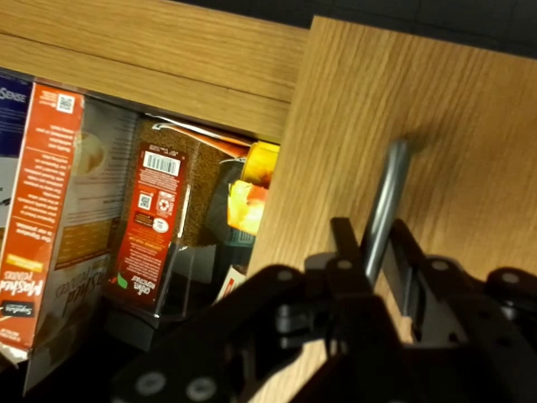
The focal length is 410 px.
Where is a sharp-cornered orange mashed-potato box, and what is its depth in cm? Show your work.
Pixel: (69, 189)
Edge pixels: (5, 231), (110, 252)
Size in the image = sqrt((110 - 5)**2 + (252 - 231)**2) = 107 px
Real size ~ 9.3 cm
Depth = focal length * real size / size in the image = 410 * 9.3 / 107 = 35.6 cm
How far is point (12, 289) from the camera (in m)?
0.33
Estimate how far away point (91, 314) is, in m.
0.41
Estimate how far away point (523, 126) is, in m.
0.17
